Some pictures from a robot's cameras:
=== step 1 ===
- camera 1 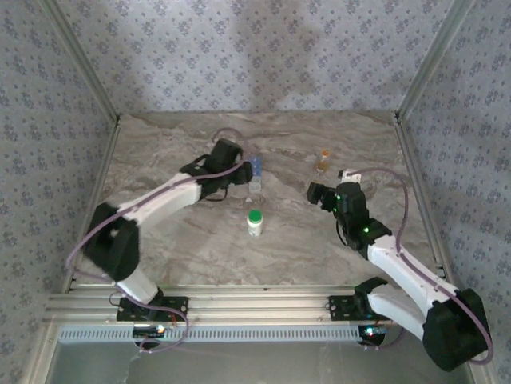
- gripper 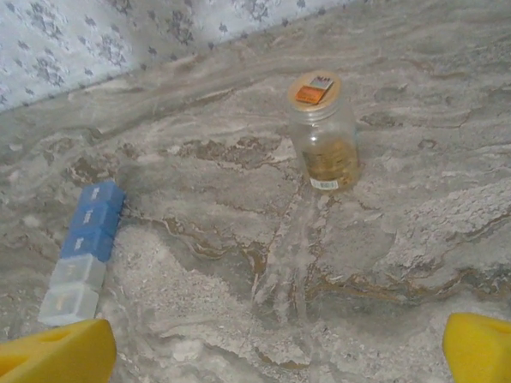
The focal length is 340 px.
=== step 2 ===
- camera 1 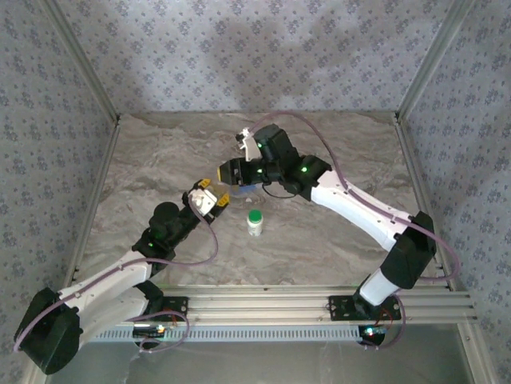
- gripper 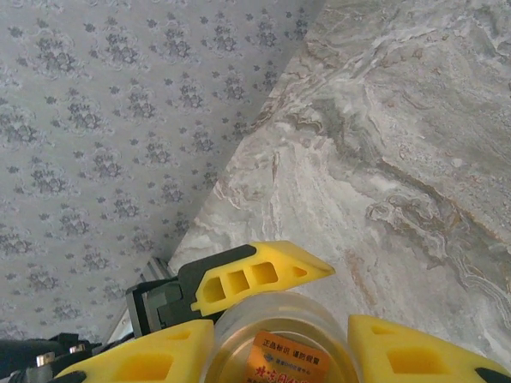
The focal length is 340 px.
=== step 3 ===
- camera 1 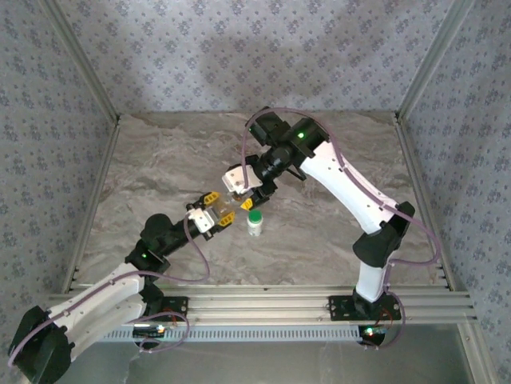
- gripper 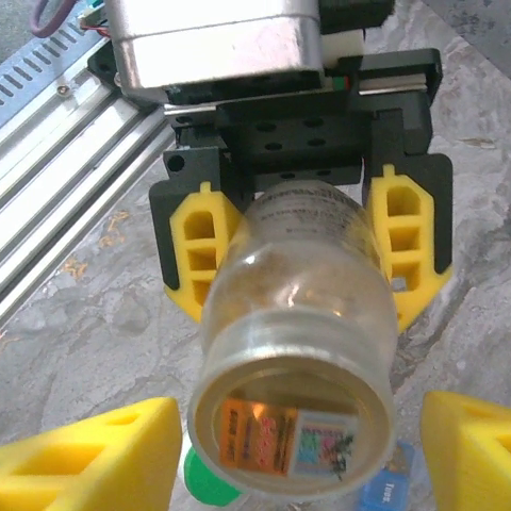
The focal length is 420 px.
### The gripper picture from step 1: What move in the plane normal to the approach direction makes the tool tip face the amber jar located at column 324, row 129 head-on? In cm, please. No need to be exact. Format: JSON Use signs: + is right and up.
{"right_cm": 3, "up_cm": 2}

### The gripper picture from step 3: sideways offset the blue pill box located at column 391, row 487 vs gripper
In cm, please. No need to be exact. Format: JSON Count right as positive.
{"right_cm": 8}

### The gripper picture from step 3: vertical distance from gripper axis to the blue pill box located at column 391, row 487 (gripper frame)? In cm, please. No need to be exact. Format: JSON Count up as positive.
{"up_cm": -27}

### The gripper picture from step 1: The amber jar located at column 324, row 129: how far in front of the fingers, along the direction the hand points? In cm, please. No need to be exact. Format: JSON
{"answer_cm": 16}

